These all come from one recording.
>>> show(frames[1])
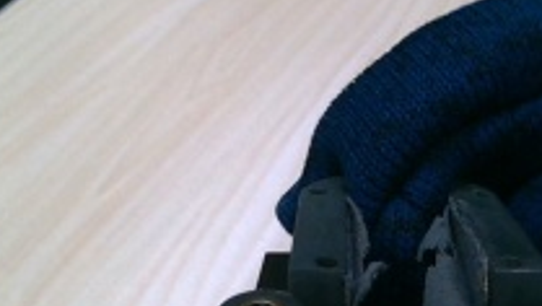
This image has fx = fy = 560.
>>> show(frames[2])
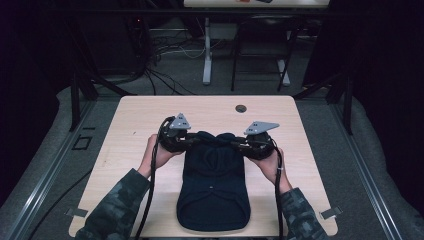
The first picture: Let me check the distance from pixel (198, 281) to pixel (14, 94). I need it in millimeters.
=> 179mm
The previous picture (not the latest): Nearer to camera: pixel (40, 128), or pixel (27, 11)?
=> pixel (40, 128)
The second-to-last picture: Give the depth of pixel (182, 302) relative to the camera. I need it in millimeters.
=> 256mm
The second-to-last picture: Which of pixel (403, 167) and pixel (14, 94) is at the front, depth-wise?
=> pixel (403, 167)
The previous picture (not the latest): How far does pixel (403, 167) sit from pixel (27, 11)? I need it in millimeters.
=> 377mm
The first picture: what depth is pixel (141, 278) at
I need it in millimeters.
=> 267mm
